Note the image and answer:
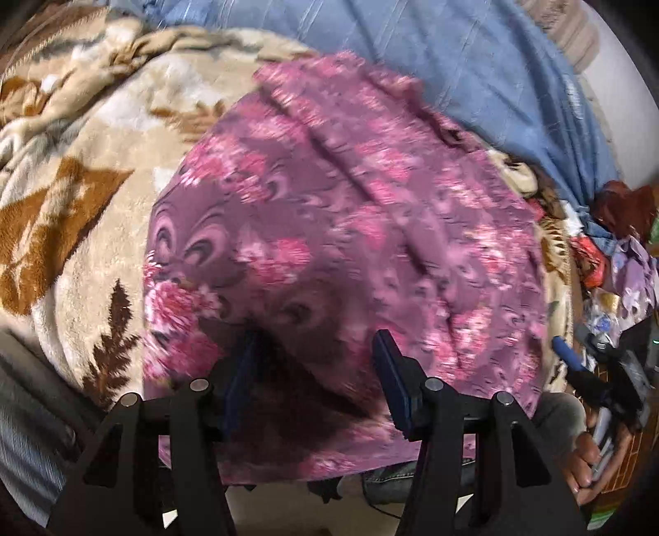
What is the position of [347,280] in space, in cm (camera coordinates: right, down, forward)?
(1.5, 0.6, 14.1)

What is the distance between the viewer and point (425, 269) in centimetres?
16.7

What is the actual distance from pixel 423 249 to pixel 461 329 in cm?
7.2

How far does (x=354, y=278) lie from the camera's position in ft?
0.470

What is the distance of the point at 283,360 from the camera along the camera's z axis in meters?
0.125

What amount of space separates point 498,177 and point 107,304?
18.75 inches

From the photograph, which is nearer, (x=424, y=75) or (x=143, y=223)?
(x=143, y=223)

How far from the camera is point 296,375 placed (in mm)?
127

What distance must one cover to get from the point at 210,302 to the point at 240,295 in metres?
0.016

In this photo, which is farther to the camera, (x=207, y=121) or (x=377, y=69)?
(x=377, y=69)

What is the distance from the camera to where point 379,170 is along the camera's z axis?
190mm

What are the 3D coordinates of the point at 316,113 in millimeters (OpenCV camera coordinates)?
(-4, -141, 196)

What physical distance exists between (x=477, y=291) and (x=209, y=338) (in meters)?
0.197

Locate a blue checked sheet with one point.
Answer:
(473,69)

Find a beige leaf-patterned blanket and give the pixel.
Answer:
(82, 198)

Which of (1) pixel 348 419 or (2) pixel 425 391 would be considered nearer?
(2) pixel 425 391

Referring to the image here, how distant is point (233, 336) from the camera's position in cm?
11.4

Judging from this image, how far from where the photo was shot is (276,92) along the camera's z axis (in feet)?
0.612

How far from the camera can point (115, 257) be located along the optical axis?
11.3 centimetres
